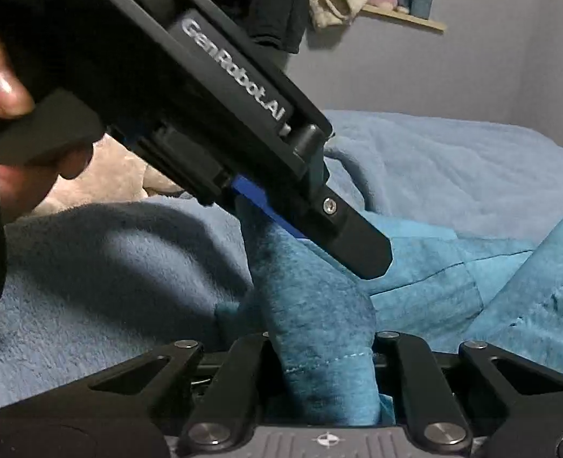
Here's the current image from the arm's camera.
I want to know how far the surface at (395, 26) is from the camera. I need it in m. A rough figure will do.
~1.82 m.
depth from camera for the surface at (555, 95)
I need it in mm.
~1991 mm.
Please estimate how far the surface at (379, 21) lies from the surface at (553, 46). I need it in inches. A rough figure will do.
~49 in.
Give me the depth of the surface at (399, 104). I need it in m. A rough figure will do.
~2.04 m.
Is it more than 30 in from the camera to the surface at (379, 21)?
Yes.
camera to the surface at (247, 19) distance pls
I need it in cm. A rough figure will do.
~163 cm.
